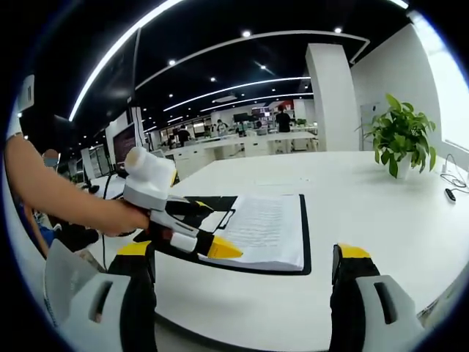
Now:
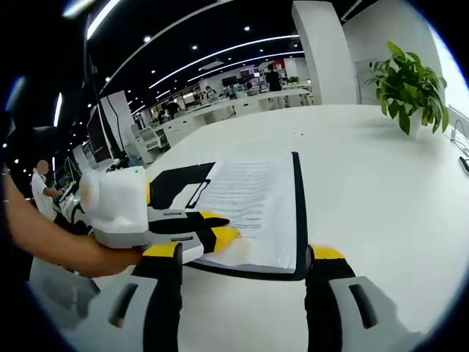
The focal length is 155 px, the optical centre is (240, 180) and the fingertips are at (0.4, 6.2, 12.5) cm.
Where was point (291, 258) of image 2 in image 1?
[300, 261]
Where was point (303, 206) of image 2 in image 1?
[306, 232]
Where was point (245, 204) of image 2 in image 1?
[265, 228]
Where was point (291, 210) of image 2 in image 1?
[299, 234]
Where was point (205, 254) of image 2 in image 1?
[233, 258]
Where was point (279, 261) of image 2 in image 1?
[292, 261]
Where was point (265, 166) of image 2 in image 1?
[278, 203]
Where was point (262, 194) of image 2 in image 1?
[278, 223]
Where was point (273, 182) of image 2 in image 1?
[285, 215]
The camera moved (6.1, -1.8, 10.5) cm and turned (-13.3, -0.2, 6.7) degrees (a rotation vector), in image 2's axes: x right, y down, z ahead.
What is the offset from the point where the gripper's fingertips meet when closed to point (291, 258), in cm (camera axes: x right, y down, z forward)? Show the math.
Match in image 1: (300, 261)
Lens distortion: too large to triangulate
Estimated depth: about 15.7 cm
Right of the camera: about 5.9 cm
Down from the camera: about 9.1 cm
From the fingertips = (right, down, depth) - fingertips = (5.9, 9.1, 15.7) - (0.4, 6.2, 12.5) = (5.5, 2.9, 3.2) cm
Would closing now pinch that exact spot? no
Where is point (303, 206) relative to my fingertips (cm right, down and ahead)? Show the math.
Match in image 1: (306, 232)
Lens distortion: too large to triangulate
Estimated depth: about 23.3 cm
Right of the camera: about 10.0 cm
Down from the camera: about 4.2 cm
From the fingertips = (right, down, depth) - fingertips = (10.0, 4.2, 23.3) - (0.4, 6.2, 12.5) = (9.6, -2.0, 10.8) cm
Would closing now pinch that exact spot? no
